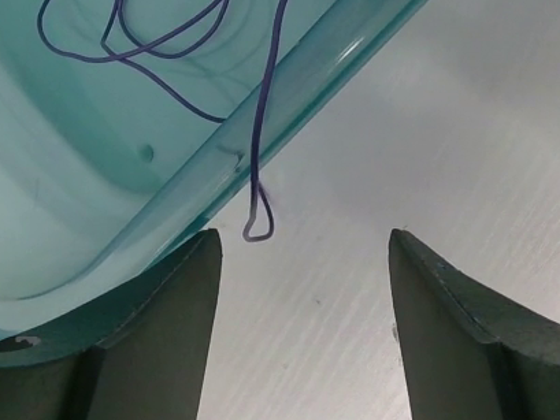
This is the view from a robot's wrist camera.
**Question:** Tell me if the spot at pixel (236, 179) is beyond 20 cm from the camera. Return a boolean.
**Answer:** False

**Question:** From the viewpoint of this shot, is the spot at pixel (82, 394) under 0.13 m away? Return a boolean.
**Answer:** True

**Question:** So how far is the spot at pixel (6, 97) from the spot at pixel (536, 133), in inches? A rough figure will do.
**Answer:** Looks like 10 in.

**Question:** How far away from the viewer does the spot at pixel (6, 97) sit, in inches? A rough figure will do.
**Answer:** Depth: 11 in.

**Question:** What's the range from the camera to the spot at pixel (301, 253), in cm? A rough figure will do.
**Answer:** The depth is 22 cm.

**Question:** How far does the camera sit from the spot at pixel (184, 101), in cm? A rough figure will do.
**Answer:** Somewhere near 23 cm.

